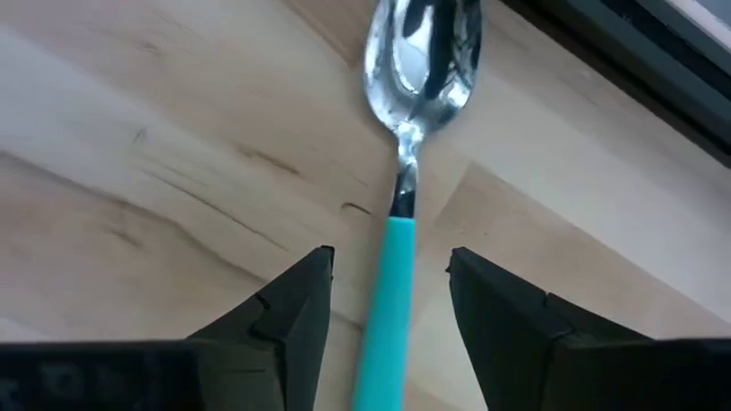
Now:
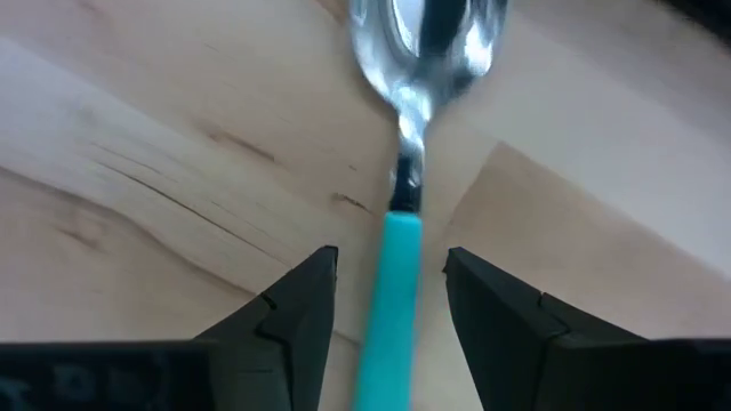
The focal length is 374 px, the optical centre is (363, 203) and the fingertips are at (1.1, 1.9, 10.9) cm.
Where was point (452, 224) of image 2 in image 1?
[436, 227]
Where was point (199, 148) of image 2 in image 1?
[235, 163]
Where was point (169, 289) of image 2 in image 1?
[200, 281]
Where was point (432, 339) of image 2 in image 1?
[423, 321]
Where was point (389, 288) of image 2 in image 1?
[389, 277]
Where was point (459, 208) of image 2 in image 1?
[442, 214]
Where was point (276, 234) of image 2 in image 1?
[295, 234]
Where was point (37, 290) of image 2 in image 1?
[82, 284]
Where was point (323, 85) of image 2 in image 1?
[337, 116]
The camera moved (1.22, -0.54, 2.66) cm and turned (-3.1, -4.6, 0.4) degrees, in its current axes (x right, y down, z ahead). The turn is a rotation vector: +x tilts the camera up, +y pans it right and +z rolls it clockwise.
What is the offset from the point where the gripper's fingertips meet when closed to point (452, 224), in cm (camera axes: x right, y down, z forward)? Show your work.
Same point in image 1: (436, 227)
Lens distortion: small
Without the rotation = (436, 227) rotated by (3.1, 4.6, -0.4) degrees = (468, 206)
Disparity in y = 206 - 224 = -18 px
Pixels from centre = 206 - 203 = 3 px
Depth = (focal length * move down - pixels from centre * move ahead) / disparity = (374 * (-0.54) - 3 * 2.66) / (-18) = (-201.96 - 7.98) / (-18) = -209.94 / (-18) = 11.7 cm
Right of the camera = (x - centre x) * depth / focal length = (452 - 363) * 11.7 / 374 = 2.8 cm
Down from the camera = (y - centre y) * depth / focal length = (224 - 203) * 11.7 / 374 = 0.7 cm
Offset = (right, down, depth) - fingertips = (2.8, 0.7, 11.7) - (1.1, 1.9, 10.9) = (1.7, -1.2, 0.8) cm
Between the fingers? maybe
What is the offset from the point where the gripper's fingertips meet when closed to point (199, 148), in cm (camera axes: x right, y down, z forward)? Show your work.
Same point in image 1: (235, 163)
Lens distortion: small
Without the rotation = (235, 163) rotated by (3.1, 4.6, -0.4) degrees = (267, 144)
Disparity in x = 267 - 199 = 68 px
Pixels from centre = 267 - 363 = -96 px
Depth = (focal length * move right - pixels from centre * move ahead) / disparity = (374 * 1.22 - (-96) * 2.66) / 68 = (456.28 - (-255.36)) / 68 = 711.64 / 68 = 10.5 cm
Right of the camera = (x - centre x) * depth / focal length = (199 - 363) * 10.5 / 374 = -4.6 cm
Down from the camera = (y - centre y) * depth / focal length = (148 - 203) * 10.5 / 374 = -1.5 cm
Offset = (right, down, depth) - fingertips = (-4.6, -1.5, 10.5) - (1.1, 1.9, 10.9) = (-5.7, -3.4, -0.4) cm
Between the fingers? no
